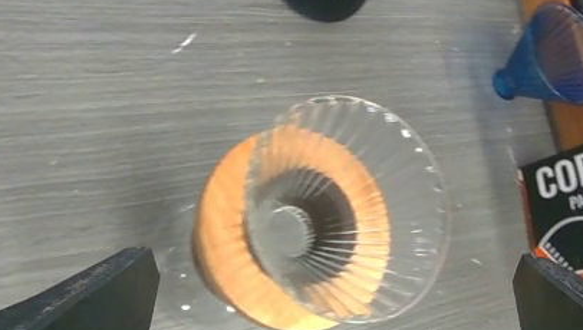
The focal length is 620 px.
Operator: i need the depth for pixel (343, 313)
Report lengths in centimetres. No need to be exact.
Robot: 27 centimetres
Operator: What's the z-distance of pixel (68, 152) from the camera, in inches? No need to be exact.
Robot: 16 inches
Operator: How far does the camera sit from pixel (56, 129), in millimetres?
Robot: 409 millimetres
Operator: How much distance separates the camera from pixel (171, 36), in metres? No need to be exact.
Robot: 0.46 metres
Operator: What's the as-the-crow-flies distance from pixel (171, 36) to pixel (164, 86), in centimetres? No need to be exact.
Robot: 4 centimetres
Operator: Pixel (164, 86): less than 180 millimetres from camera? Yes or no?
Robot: No
